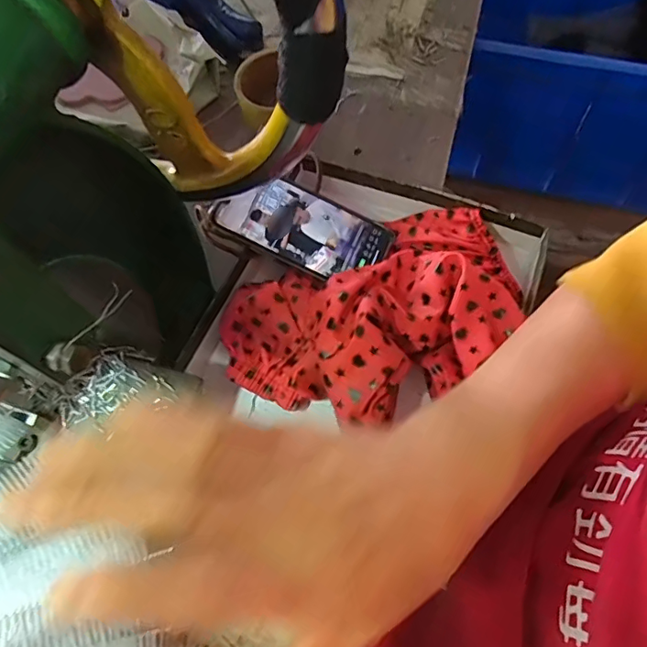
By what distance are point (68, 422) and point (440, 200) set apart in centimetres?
34.1

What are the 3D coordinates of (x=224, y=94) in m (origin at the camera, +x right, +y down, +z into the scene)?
(-0.107, -0.247, 0.559)

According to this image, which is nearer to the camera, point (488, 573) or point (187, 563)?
point (187, 563)

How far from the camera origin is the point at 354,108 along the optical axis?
53.6 cm

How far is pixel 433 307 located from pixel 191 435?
24.3 centimetres

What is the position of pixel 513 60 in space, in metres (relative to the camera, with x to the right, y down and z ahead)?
(0.227, -0.313, 0.616)

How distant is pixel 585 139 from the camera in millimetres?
695

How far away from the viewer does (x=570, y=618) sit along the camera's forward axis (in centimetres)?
31.9

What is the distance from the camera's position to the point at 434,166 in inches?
19.83

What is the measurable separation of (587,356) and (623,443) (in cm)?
15.6

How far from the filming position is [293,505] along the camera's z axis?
17.7 centimetres

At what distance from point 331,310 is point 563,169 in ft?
1.853

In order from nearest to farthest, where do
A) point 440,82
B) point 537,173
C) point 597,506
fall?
point 597,506, point 440,82, point 537,173

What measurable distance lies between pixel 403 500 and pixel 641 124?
656mm

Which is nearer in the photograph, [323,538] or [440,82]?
[323,538]

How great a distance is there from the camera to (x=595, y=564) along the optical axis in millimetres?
318

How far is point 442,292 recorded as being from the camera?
382mm

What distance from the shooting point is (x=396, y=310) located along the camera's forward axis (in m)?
0.383

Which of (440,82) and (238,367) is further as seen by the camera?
(440,82)

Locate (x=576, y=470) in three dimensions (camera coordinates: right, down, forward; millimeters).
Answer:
(183, 106, 374)

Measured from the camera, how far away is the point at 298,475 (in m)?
0.185

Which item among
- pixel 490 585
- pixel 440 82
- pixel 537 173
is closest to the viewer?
pixel 490 585

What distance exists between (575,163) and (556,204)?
0.239 ft
